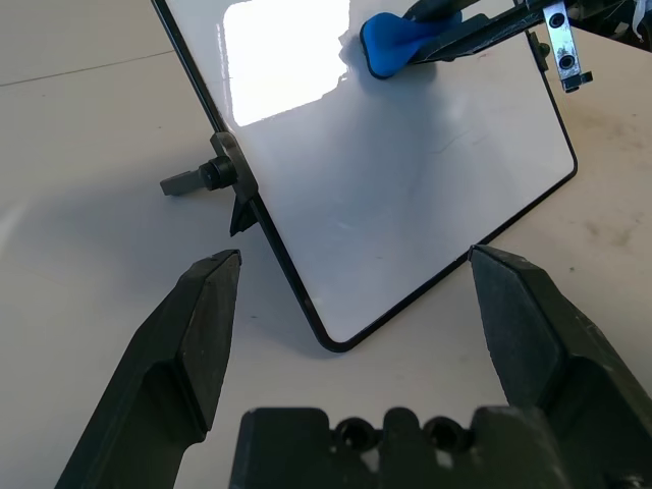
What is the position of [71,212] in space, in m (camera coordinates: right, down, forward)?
(-0.097, -0.014, 0.153)

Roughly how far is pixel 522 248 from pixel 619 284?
3.7cm

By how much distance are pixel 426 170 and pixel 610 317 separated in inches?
3.24

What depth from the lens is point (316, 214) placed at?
11.8 cm

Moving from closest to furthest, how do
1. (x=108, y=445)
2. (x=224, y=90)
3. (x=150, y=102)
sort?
1. (x=108, y=445)
2. (x=224, y=90)
3. (x=150, y=102)

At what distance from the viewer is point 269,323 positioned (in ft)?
0.417

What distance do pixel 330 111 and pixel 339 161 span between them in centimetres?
1.6

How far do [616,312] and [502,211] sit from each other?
5.3 cm

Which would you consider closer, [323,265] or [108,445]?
[108,445]

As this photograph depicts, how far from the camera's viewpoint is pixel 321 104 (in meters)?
0.123

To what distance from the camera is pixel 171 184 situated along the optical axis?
0.149 meters

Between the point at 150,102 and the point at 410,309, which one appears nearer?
the point at 410,309

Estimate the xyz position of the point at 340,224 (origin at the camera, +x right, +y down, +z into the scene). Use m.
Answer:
(0.004, -0.007, 0.122)

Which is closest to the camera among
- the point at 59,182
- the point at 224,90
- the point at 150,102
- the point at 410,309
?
the point at 224,90

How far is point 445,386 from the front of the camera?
0.386 ft

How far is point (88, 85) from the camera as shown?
0.734 ft

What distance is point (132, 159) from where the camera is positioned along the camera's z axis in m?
0.178

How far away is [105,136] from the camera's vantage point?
0.626 feet

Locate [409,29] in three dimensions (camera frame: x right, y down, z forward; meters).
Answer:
(0.027, -0.071, 0.130)

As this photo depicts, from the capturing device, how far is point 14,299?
12.5 centimetres

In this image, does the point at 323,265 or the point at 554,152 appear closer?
the point at 323,265

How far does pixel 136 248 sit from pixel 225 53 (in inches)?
2.92
